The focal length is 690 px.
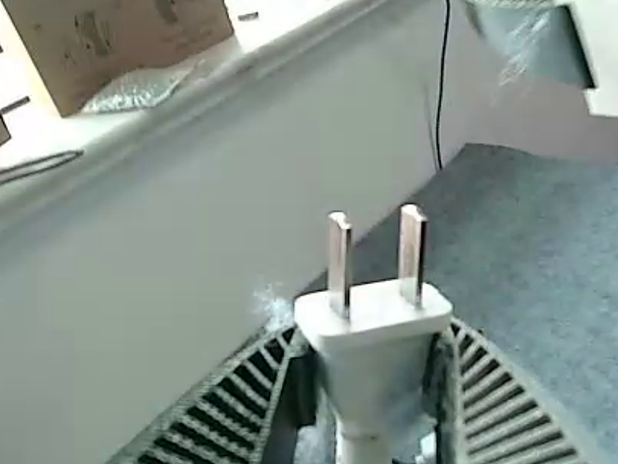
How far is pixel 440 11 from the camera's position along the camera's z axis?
0.75m

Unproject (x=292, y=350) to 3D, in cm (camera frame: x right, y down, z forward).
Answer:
(-0.3, 2.1, 12.1)

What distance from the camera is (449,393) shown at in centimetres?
10.4

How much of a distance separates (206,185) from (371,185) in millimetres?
211

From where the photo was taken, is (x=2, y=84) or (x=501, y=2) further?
(x=2, y=84)

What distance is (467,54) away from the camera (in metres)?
0.80

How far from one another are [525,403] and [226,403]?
0.04 m

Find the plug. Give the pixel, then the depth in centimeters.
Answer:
[371, 322], 12.0 centimeters

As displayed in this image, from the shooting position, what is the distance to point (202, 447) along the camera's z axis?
9.7 centimetres

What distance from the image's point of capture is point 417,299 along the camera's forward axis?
12.3 cm

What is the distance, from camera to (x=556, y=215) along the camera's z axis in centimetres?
70.1

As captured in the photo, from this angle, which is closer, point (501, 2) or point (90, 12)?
point (501, 2)

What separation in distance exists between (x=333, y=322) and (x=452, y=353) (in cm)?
2.2

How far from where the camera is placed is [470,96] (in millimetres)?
829

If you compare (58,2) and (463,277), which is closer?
(58,2)

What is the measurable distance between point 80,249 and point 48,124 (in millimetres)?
100

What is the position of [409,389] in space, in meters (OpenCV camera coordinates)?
(0.019, 0.029, 0.126)

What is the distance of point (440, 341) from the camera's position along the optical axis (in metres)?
0.12
